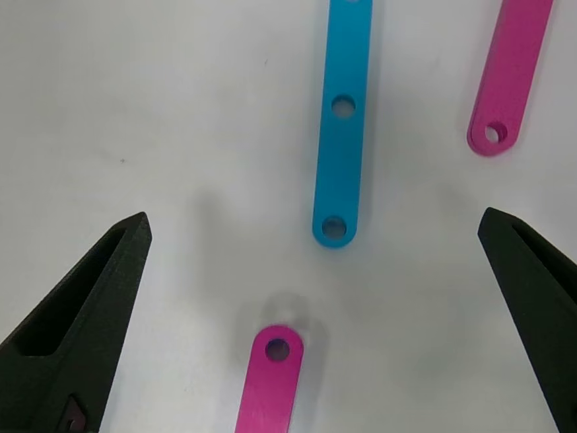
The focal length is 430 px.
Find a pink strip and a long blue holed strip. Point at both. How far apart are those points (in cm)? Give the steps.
Pink strip: at (514, 22), depth ≈ 17.6 cm
Long blue holed strip: at (353, 20), depth ≈ 18.0 cm
Offset in the image plane ≈ 6.6 cm
Depth offset = 18.0 - 17.6 = 0.4 cm
Distance = √(offset in the image plane² + depth offset²) = √(6.6² + 0.4²) = 6.6 cm
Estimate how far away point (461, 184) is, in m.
0.178
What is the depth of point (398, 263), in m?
0.176
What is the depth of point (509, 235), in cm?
11.0
